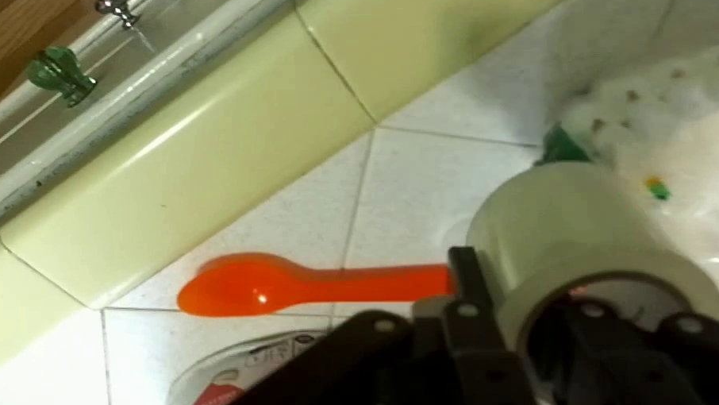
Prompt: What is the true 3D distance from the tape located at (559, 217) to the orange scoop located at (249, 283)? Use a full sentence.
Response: The estimated distance from the orange scoop located at (249, 283) to the tape located at (559, 217) is 6.3 in.

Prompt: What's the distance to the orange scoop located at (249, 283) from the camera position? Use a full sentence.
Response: Looking through the camera, the orange scoop located at (249, 283) is about 10.4 in away.

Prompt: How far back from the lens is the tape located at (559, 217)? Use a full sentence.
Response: The camera sees the tape located at (559, 217) at a depth of 5.7 in.

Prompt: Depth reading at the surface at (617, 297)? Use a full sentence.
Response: The range from the camera to the surface at (617, 297) is 5.3 in.

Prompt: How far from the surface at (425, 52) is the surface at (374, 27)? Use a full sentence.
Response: The vector from the surface at (374, 27) to the surface at (425, 52) has a length of 0.9 in.

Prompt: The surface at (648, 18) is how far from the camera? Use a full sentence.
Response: The estimated depth of the surface at (648, 18) from the camera is 9.2 in.

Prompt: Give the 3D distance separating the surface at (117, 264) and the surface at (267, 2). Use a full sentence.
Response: The straight-line distance between the surface at (117, 264) and the surface at (267, 2) is 6.0 in.

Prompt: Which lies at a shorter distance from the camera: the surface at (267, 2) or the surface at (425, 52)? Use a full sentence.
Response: Checking the surface at (267, 2) against the surface at (425, 52), the one with less depth is the surface at (425, 52).

